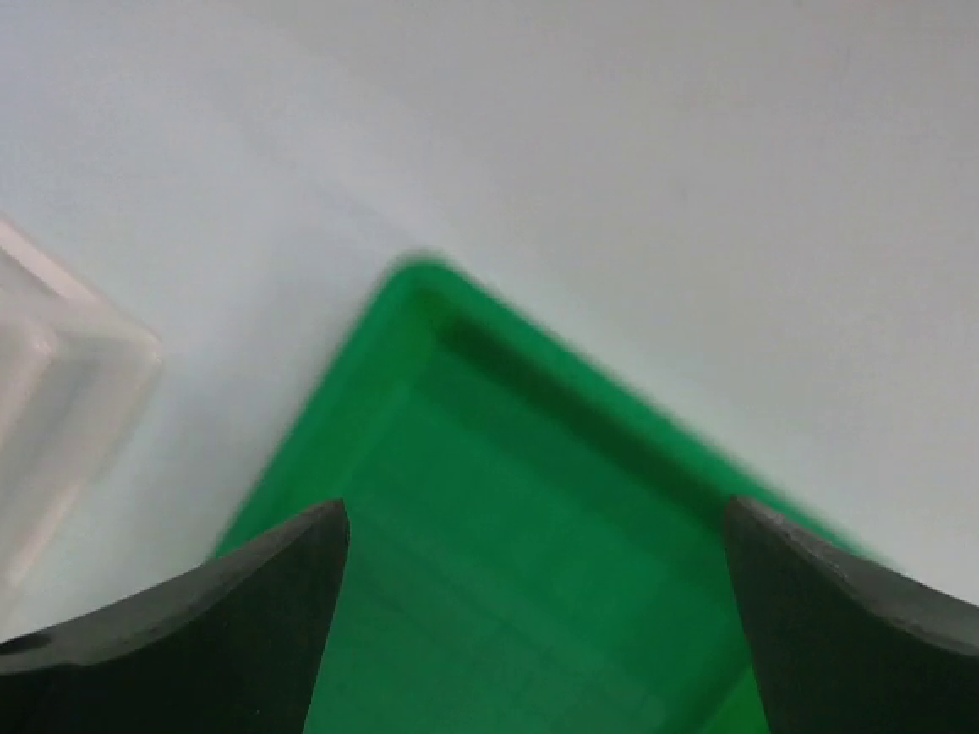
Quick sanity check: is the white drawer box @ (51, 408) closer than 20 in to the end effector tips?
yes
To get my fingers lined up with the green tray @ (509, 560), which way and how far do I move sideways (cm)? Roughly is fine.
left 2 cm
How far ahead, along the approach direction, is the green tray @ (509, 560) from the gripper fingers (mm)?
71 mm
